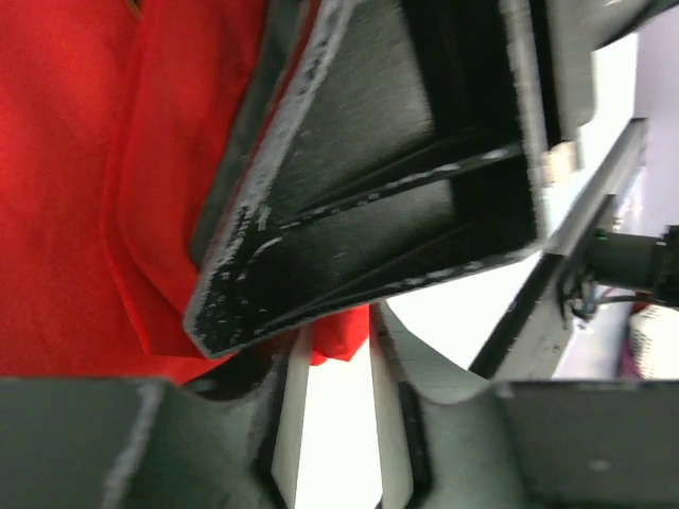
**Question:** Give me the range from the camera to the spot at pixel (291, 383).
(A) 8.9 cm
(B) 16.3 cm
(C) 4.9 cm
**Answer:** A

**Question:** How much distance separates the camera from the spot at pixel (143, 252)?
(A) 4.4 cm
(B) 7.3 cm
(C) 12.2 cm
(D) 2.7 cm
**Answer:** C

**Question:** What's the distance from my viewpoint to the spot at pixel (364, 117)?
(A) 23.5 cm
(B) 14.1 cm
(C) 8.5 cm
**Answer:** C

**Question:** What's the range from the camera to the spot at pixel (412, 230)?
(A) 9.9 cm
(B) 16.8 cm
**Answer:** A

